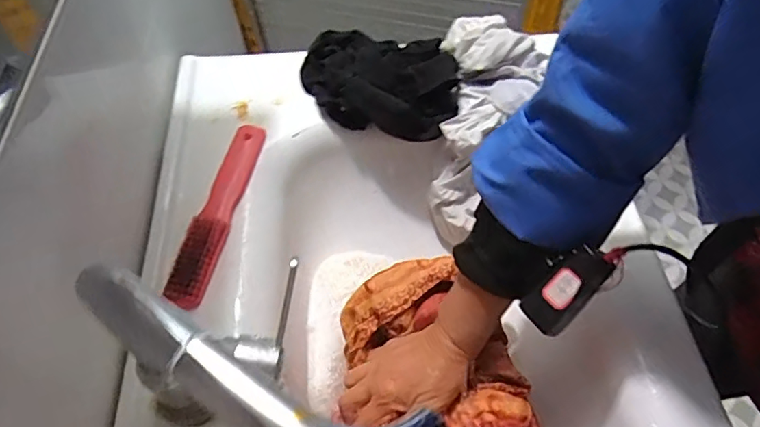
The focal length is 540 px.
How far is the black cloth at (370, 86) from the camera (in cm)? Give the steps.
Endpoints: (300, 79), (456, 93)
Actual size ~ 17.6 cm
Size in pixels = sqrt((456 - 300)**2 + (93 - 79)**2) = 157 px
Depth = focal length * actual size / size in pixels = 540 * 17.6 / 157 = 60.5 cm
